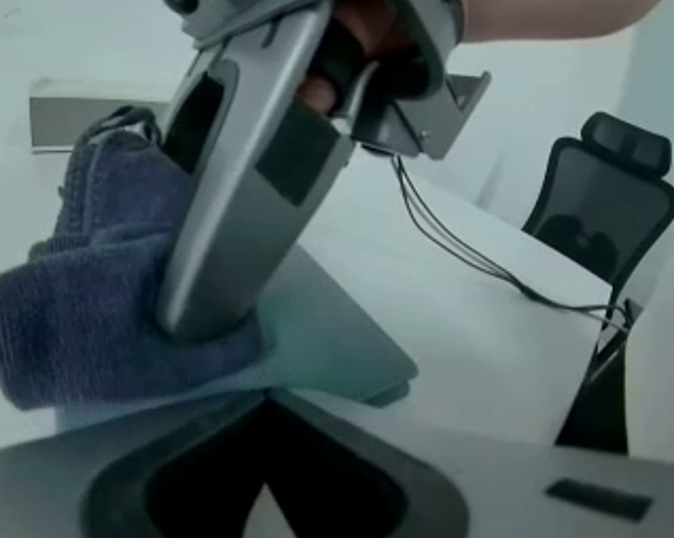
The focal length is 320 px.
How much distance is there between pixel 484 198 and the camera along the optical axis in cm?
143.1

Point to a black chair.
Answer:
(598,172)

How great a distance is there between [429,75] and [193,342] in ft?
0.440

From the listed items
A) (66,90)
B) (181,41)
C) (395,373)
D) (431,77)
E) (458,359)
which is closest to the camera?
(431,77)

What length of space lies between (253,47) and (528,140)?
170.6 centimetres

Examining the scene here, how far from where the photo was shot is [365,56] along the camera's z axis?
0.108m

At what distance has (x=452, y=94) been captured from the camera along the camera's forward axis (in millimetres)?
148

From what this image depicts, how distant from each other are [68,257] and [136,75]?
0.476m

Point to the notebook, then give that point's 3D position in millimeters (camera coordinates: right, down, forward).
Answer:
(333, 335), at (-1, 30, 146)

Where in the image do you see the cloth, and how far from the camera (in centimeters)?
[81, 314], 8.4 centimeters

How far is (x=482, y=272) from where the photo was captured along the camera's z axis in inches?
12.28

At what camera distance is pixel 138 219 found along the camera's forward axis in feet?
0.324

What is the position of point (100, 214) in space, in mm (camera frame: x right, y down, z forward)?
(-85, -19, 94)

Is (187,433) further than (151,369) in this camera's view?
No

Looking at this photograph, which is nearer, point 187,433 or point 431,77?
point 187,433

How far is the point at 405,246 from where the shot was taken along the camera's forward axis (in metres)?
0.308

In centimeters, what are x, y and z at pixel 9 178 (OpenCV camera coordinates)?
(-30.2, -8.0, 19.3)

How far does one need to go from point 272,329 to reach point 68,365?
0.079 meters

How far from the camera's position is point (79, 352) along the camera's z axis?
0.084 metres

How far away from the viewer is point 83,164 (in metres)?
0.093
